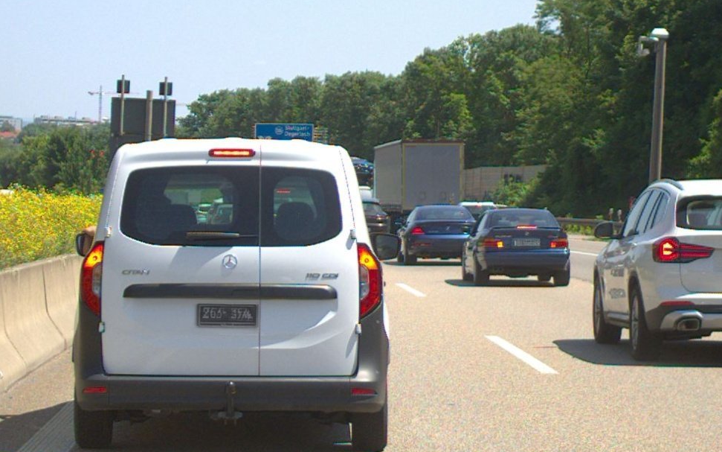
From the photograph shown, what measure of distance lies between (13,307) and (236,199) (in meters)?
6.58

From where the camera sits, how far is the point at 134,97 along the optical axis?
71.8m

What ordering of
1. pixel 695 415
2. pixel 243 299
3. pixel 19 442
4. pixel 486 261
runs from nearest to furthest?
pixel 243 299 < pixel 19 442 < pixel 695 415 < pixel 486 261

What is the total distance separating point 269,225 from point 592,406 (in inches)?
209

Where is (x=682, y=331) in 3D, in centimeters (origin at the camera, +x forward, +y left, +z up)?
(2264, -285, -93)

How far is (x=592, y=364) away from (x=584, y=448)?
25.5ft

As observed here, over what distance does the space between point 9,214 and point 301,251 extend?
364 inches

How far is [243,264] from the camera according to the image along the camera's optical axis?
1357cm

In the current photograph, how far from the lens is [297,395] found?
1352cm

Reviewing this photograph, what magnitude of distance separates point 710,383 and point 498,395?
8.15 ft

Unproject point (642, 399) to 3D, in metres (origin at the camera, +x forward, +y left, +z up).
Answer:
(19.09, -2.10, -1.29)

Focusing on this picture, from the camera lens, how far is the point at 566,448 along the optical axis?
15.3 m

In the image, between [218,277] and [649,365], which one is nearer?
[218,277]

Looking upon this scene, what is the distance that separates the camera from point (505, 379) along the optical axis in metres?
20.9

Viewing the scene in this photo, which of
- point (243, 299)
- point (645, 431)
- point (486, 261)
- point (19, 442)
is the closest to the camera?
point (243, 299)

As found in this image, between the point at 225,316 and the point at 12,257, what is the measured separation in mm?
7018

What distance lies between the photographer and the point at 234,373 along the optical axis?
44.6 ft

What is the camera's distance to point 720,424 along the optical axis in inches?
671

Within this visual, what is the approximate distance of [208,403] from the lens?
1346 cm

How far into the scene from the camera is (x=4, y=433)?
616 inches

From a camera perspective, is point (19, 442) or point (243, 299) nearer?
point (243, 299)

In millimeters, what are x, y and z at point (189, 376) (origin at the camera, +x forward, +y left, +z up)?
(13618, 917, -799)

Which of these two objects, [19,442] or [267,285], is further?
[19,442]
